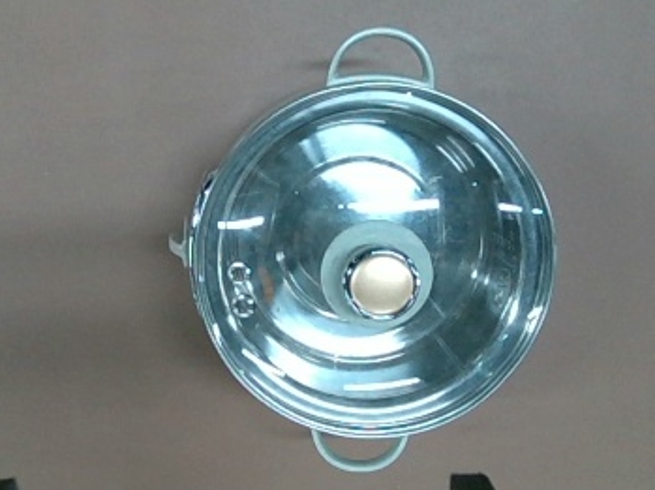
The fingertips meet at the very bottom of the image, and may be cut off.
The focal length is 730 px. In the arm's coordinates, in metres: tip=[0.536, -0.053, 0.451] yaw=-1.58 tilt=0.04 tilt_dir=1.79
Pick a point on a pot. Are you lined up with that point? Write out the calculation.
Pot: pixel (365, 248)
Where the gripper would land: (284, 235)
Error right in the image ~ 0.053 m
Error up in the image ~ 0.009 m
Image right, in the arm's axes = (cos(yaw), sin(yaw)) = (cos(-1.58), sin(-1.58)) = (-0.009, -1.000)
Image up, in the arm's axes = (-sin(yaw), cos(yaw)) = (1.000, -0.009)
Move = error right * image right + error up * image up = 0.053 * (-0.009, -1.000) + 0.009 * (1.000, -0.009) = (0.009, -0.053) m
New position = tip + move = (0.536, -0.053) + (0.009, -0.053) = (0.545, -0.106) m
Distance to move = sqrt(0.009**2 + (-0.053)**2) = 0.054 m
Lined up (within 0.02 m)? 0.054 >= 0.02, so no
